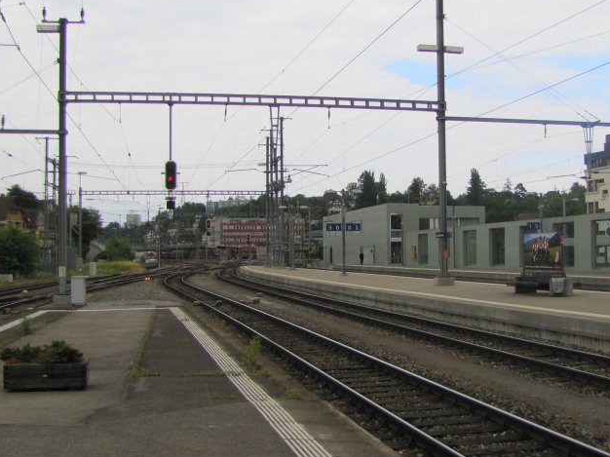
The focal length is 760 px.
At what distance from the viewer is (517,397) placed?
10.7m

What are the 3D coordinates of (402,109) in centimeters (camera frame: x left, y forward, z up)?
(-359, 2768, 434)

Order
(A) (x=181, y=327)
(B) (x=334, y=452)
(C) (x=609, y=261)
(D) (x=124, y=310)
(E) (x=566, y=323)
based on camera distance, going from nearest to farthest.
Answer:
1. (B) (x=334, y=452)
2. (E) (x=566, y=323)
3. (A) (x=181, y=327)
4. (D) (x=124, y=310)
5. (C) (x=609, y=261)

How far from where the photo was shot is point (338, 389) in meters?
11.3

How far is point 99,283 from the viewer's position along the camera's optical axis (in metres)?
51.5

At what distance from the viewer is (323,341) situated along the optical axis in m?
17.4

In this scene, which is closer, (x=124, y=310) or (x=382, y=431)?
(x=382, y=431)

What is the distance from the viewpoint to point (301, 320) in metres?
24.5

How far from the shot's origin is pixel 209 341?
695 inches

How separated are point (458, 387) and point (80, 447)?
6067 mm

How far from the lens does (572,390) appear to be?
11.3 metres

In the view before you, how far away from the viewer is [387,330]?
68.4 ft

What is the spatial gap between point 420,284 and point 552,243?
1123 centimetres

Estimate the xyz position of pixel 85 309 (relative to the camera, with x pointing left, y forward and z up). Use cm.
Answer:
(761, 2714, -283)

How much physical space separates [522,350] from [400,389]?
5332mm

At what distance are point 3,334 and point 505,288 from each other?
1951cm

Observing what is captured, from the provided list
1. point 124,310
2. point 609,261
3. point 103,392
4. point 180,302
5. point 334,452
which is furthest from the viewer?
point 609,261

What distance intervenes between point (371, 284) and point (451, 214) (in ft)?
113

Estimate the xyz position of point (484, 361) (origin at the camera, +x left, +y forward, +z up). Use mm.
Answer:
(-3500, 14565, -2602)

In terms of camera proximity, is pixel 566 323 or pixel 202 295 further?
pixel 202 295

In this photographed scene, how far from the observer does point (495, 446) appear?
308 inches

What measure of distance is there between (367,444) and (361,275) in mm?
46379

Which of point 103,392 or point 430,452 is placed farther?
point 103,392
